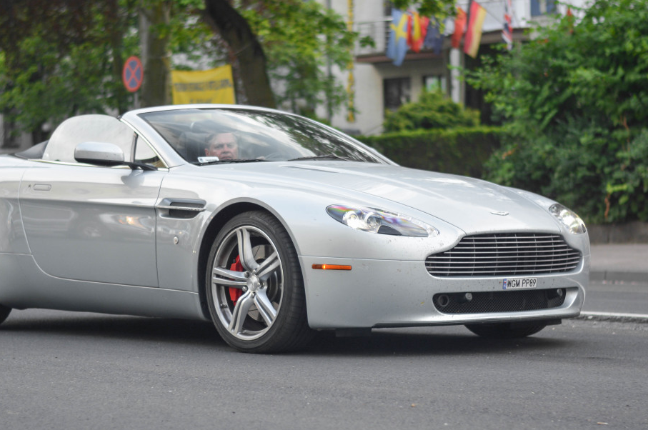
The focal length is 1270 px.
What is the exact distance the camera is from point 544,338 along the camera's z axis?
7393 mm

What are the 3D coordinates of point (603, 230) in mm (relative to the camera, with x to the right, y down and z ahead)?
(4141, 228, 18916)

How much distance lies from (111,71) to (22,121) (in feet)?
10.1

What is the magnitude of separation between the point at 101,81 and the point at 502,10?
12.3 meters

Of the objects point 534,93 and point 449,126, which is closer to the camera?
point 534,93

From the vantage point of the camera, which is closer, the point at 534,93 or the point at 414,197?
the point at 414,197

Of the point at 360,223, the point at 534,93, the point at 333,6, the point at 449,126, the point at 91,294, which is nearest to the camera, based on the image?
the point at 360,223

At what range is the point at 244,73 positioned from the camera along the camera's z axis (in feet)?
62.1

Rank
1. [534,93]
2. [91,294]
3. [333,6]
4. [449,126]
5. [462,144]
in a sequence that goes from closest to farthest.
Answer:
1. [91,294]
2. [534,93]
3. [462,144]
4. [449,126]
5. [333,6]

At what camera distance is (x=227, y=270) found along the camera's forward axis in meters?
6.62

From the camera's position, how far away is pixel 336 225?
20.5ft

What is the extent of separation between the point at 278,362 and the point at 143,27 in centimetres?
1962

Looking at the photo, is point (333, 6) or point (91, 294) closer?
point (91, 294)

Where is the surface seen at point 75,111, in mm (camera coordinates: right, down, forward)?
(-6797, -2843, 34567)

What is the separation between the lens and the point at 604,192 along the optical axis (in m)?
18.7

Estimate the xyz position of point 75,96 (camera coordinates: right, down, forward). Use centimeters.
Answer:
(-674, -322, 3426)

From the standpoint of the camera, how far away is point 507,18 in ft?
108

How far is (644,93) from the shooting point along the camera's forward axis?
721 inches

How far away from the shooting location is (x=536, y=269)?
6572 mm

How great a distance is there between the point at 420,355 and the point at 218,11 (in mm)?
13232

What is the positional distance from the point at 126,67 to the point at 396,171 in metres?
13.3

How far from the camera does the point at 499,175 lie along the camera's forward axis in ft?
65.3

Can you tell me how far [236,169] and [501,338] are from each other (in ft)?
5.99
